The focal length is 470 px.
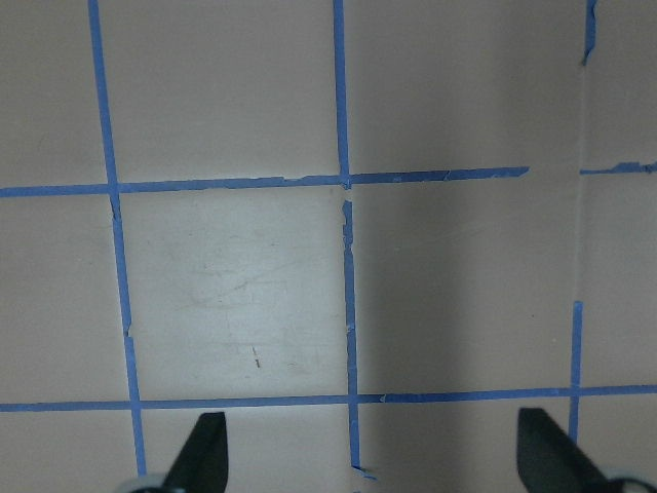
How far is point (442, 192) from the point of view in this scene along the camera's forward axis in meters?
0.49

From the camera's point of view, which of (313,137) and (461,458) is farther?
(461,458)

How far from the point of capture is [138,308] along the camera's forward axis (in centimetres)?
51.2

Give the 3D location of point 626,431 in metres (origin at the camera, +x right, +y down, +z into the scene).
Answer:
(0.327, 0.207, 0.525)

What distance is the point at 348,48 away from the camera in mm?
468

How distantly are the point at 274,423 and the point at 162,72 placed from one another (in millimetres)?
390

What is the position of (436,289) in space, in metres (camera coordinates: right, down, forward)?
(0.110, 0.046, 0.503)

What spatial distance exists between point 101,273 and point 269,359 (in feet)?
0.66

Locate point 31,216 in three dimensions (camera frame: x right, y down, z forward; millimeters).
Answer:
(-318, -31, 498)

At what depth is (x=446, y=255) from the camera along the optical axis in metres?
0.50

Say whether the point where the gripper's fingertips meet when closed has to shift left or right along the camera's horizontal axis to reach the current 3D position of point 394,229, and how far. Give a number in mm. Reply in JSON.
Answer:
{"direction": "right", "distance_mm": 52}

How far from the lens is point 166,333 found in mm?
516

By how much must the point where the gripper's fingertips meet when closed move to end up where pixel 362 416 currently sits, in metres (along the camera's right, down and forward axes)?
(0.021, 0.131, 0.367)

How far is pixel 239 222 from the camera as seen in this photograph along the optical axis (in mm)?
496

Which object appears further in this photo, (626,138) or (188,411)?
(188,411)

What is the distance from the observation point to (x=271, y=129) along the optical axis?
0.48 m

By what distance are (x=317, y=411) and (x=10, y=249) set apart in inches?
14.70

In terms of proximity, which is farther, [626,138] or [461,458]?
[461,458]

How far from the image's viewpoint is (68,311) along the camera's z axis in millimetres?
514

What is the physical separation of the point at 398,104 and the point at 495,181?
12.6cm

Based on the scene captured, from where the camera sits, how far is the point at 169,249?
50.1 cm

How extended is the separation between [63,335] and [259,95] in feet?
1.10

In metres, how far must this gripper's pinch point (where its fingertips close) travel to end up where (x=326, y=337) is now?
0.36

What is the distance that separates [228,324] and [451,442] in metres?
0.28

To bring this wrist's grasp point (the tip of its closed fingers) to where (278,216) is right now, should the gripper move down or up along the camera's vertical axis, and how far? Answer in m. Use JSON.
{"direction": "up", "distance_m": 0.089}
